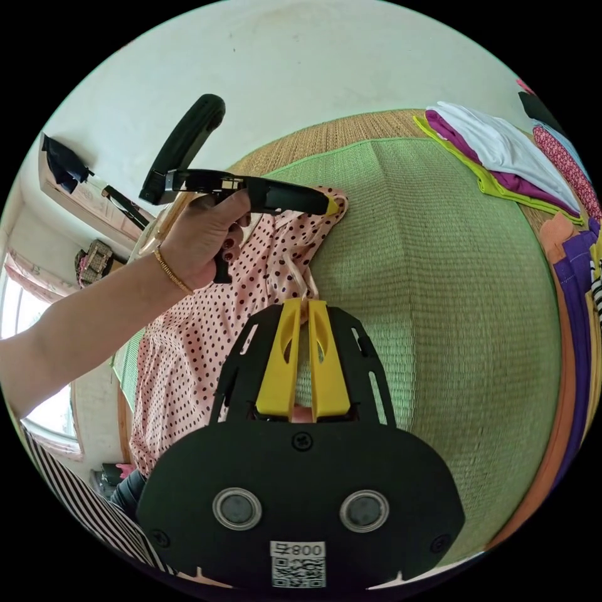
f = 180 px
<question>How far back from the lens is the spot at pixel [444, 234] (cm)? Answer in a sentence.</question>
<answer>The spot at pixel [444, 234] lies at roughly 16.0 centimetres from the camera.</answer>
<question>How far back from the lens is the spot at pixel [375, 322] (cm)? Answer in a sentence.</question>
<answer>The spot at pixel [375, 322] lies at roughly 17.2 centimetres from the camera.</answer>
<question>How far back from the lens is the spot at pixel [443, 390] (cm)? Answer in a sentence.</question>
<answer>The spot at pixel [443, 390] lies at roughly 12.0 centimetres from the camera.</answer>
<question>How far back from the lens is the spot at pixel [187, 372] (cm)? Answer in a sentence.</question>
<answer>The spot at pixel [187, 372] lies at roughly 28.1 centimetres from the camera.</answer>
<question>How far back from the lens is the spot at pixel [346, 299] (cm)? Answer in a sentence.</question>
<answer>The spot at pixel [346, 299] lies at roughly 19.5 centimetres from the camera.</answer>
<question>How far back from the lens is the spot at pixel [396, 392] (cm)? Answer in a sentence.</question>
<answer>The spot at pixel [396, 392] lies at roughly 14.0 centimetres from the camera.</answer>
